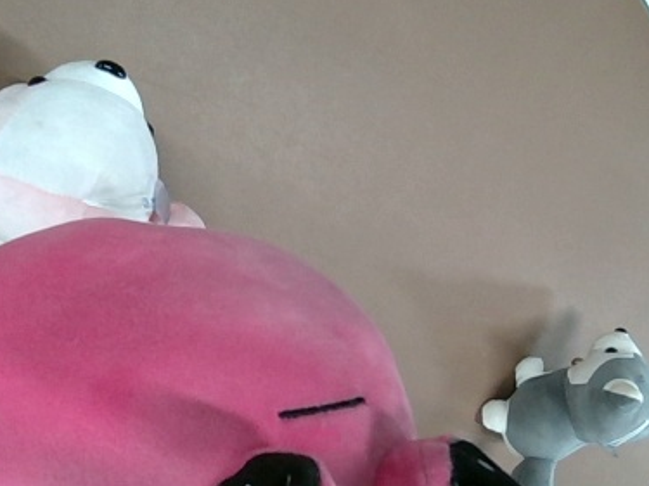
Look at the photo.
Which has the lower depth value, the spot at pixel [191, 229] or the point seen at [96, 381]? Should be the point seen at [96, 381].
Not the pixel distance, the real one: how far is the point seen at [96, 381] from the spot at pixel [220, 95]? Somewhere around 37.9 centimetres.
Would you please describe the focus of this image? Slightly soft and a little grainy
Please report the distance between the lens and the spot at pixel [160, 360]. Maybe 19.5 centimetres.
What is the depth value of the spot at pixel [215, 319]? About 20.4 centimetres from the camera.
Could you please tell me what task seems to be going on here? The camera appears to be viewing soft toys on a plain surface, possibly to pick up or sort them.
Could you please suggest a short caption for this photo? Plush toys on a brown surface
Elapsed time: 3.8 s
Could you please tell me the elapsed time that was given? The elapsed time given is 3.8 seconds.
